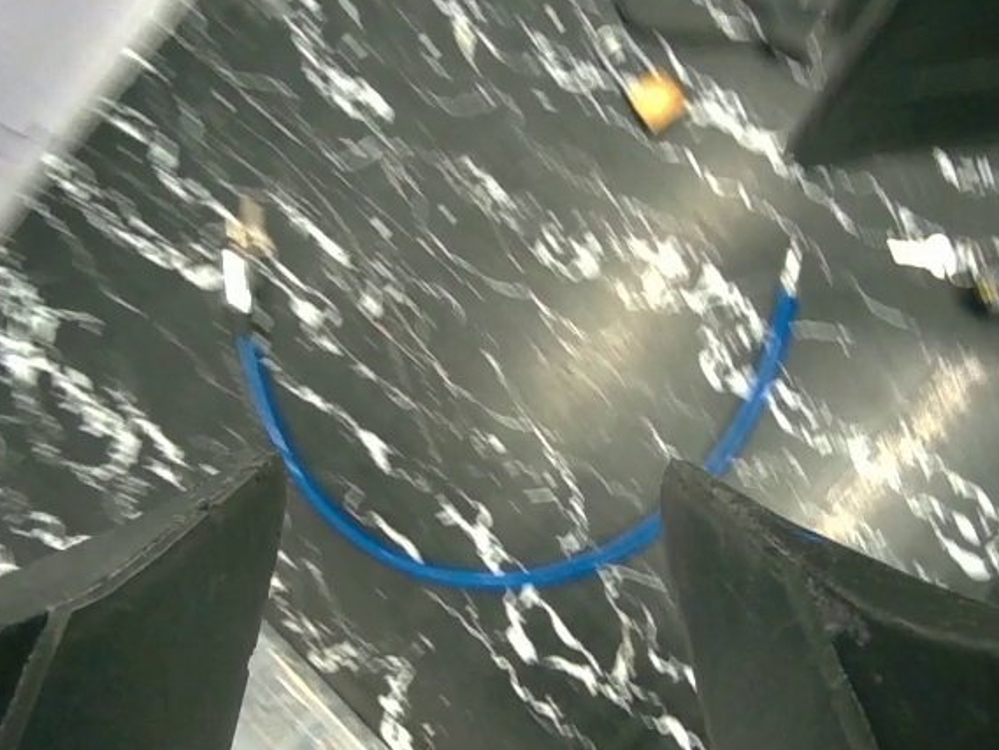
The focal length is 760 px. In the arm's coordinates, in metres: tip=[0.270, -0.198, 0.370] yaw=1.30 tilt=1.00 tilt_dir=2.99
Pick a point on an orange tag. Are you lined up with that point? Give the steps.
Orange tag: pixel (655, 97)
Spot straight below the gripper: (574, 467)
Gap right in the image ≈ 0.058 m
Gap up in the image ≈ 0.240 m
Image right, in the arm's axes = (cos(yaw), sin(yaw)) = (cos(1.30), sin(1.30)) = (0.267, 0.964)
Image up, in the arm's axes = (-sin(yaw), cos(yaw)) = (-0.964, 0.267)
Move = gap right * image right + gap up * image up = 0.058 * (0.267, 0.964) + 0.240 * (-0.964, 0.267) = (-0.216, 0.120) m
Target = tip + move = (0.270, -0.198) + (-0.216, 0.120) = (0.054, -0.078) m
Length of the move = sqrt((-0.216)^2 + 0.120^2) = 0.247 m
Lined up (within 0.02 m)? 0.247 >= 0.02, so no
